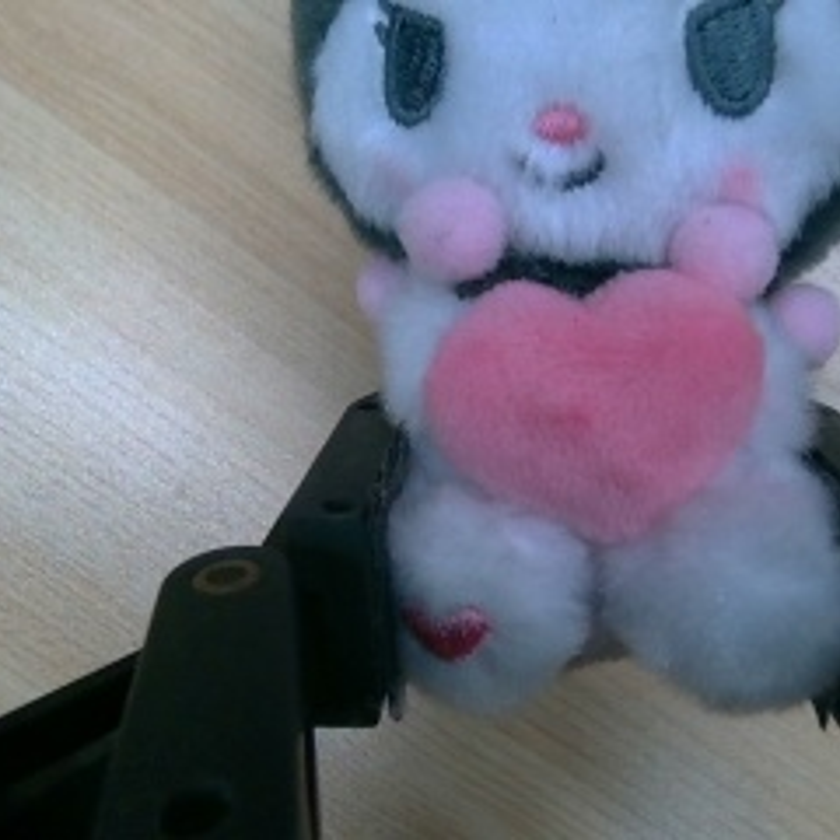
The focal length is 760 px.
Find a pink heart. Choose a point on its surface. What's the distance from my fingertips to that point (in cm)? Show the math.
Where the fingertips would meet: pixel (584, 463), depth ≈ 11.2 cm
Pink heart: pixel (593, 393), depth ≈ 6.0 cm
Forward = object depth - fingertip depth = 6.0 - 11.2 = -5.2 cm
Right of the fingertips ≈ -0.3 cm
Down from the fingertips ≈ -0.9 cm
Distance = sqrt(forward^2 + right^2 + down^2) = sqrt((-5.2)^2 + (-0.3)^2 + (-0.9)^2) = 5.3 cm
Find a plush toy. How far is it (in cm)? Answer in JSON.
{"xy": [600, 162], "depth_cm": 6.5}
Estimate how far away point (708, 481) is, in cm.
6.4
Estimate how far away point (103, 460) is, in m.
0.128
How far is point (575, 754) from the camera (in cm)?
13.2
